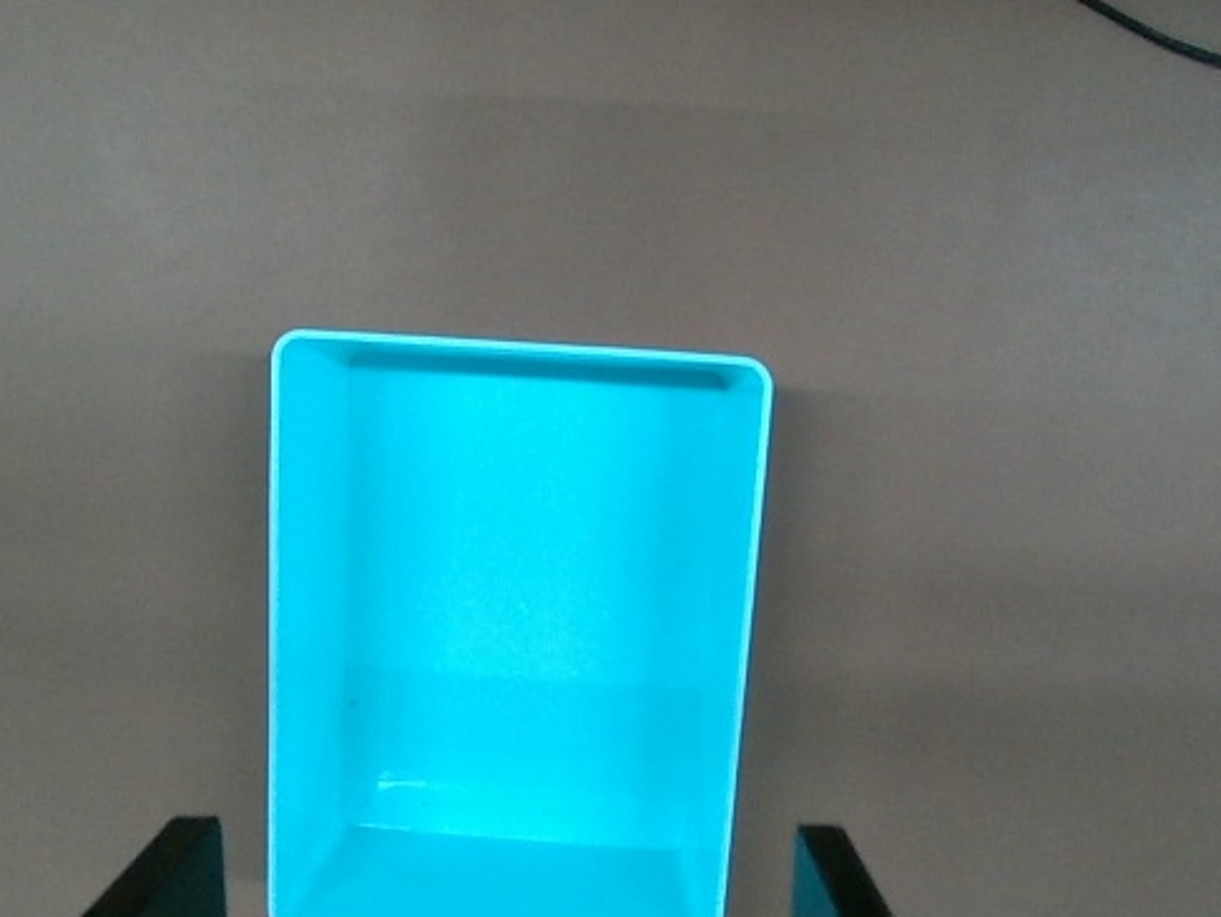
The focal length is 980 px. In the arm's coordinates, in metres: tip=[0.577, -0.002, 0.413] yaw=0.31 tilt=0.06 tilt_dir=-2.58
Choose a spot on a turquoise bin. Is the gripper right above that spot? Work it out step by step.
Turquoise bin: at (516, 526)
Where the gripper would land: (594, 502)
Gap right in the picture ≈ -0.046 m
Gap up in the picture ≈ -0.013 m
Picture right, in the arm's axes = (cos(yaw), sin(yaw)) = (cos(0.31), sin(0.31)) = (0.952, 0.305)
Picture up, in the arm's axes = (-sin(yaw), cos(yaw)) = (-0.305, 0.952)
Move = gap right × picture right + gap up × picture up = -0.046 × (0.952, 0.305) + (-0.013) × (-0.305, 0.952) = (-0.040, -0.026) m
New position = tip + move = (0.577, -0.002) + (-0.040, -0.026) = (0.537, -0.028) m
Length of the move = √((-0.040)² + (-0.026)²) = 0.048 m
Lined up (within 0.02 m)? 0.048 ≥ 0.02, so no
